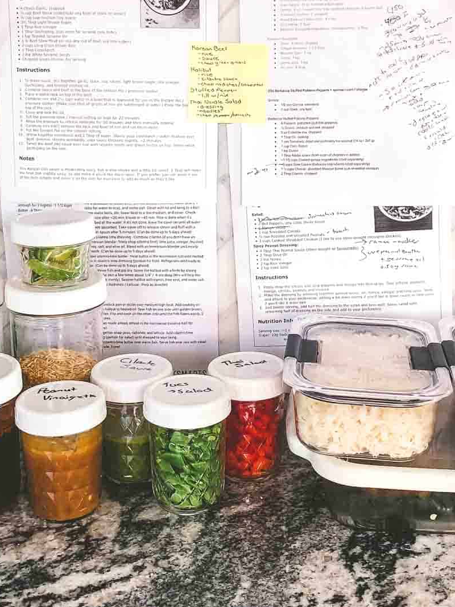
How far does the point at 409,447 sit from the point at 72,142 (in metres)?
0.58

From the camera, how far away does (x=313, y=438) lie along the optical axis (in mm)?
864

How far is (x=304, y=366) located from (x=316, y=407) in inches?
2.2

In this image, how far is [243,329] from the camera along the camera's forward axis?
3.62 feet

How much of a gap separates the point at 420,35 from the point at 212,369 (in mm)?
498

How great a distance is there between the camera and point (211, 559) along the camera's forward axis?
0.85 metres

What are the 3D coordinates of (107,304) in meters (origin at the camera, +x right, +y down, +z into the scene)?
(-0.17, 0.00, 1.11)

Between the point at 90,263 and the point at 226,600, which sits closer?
the point at 226,600

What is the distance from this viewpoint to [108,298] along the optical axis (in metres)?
1.11

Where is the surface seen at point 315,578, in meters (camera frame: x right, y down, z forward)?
(0.09, 0.27, 0.82)

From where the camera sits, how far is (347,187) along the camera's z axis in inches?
41.2

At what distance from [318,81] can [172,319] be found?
38 cm

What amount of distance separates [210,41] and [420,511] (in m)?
0.62

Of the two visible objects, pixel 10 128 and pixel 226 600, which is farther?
pixel 10 128

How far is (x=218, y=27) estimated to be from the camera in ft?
3.29

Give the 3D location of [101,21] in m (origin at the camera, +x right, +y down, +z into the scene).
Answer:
(-0.16, -0.36, 1.00)

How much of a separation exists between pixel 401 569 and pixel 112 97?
0.66 metres

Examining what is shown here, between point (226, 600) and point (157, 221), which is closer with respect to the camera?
point (226, 600)

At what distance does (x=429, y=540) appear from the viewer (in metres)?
0.88

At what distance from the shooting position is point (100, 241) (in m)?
1.08

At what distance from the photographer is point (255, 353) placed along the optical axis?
101 cm
